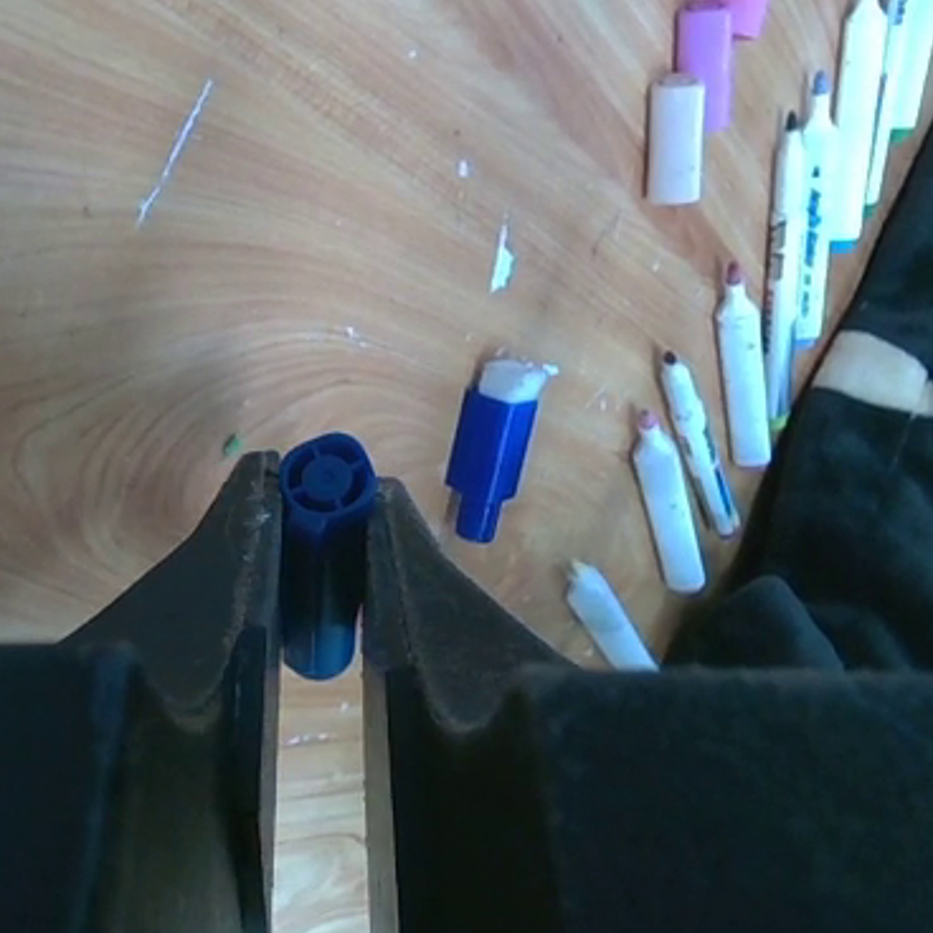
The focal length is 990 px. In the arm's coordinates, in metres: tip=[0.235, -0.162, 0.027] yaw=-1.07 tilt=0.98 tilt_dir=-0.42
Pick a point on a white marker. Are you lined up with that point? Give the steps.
White marker: pixel (688, 417)
Spot straight below the gripper: (227, 451)
Offset right in the picture ≈ 0.184 m
Offset up in the picture ≈ -0.047 m (measured in the arm's xy plane; from this camera angle, the point appears above the landing spot)
Picture right, in the arm's axes = (cos(yaw), sin(yaw)) = (cos(-1.07), sin(-1.07)) = (0.480, -0.877)
Picture up, in the arm's axes = (-sin(yaw), cos(yaw)) = (0.877, 0.480)
Move = offset right · picture right + offset up · picture up = 0.184 · (0.480, -0.877) + (-0.047) · (0.877, 0.480) = (0.047, -0.184) m
New position = tip + move = (0.235, -0.162) + (0.047, -0.184) = (0.282, -0.346) m
Length of the move = √(0.047² + (-0.184)²) = 0.190 m
Lined up (within 0.02 m)? 0.190 ≥ 0.02, so no
